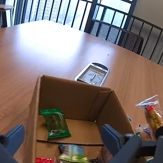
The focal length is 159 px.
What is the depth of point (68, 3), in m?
1.839
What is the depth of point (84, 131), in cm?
33.4
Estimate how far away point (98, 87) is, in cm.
31.4
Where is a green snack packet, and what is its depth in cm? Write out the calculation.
Pixel: (55, 122)
Edge pixels: (50, 109), (60, 138)
Size in the image = √((60 - 50)² + (138 - 109)²) = 31 px
Actual size ≈ 5.8 cm
Distance = focal length × actual size / size in the image = 159 × 5.8 / 31 = 29.7 cm
